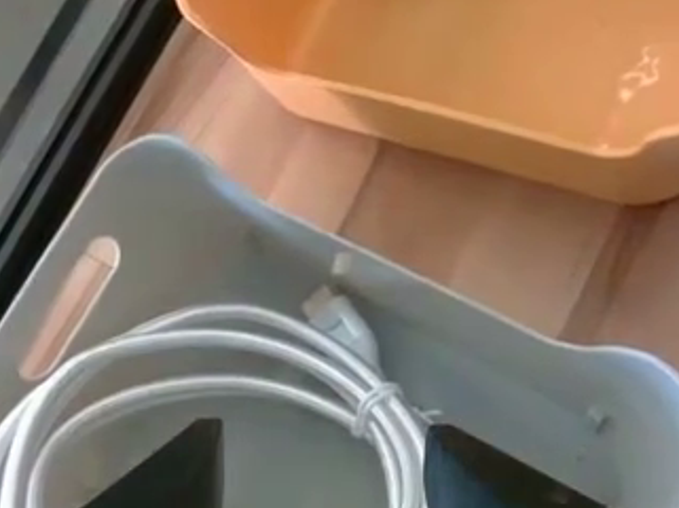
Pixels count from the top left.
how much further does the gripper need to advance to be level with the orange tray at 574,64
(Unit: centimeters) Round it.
about 19 cm
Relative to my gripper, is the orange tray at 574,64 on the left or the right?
right
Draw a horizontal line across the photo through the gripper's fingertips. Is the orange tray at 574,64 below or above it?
above
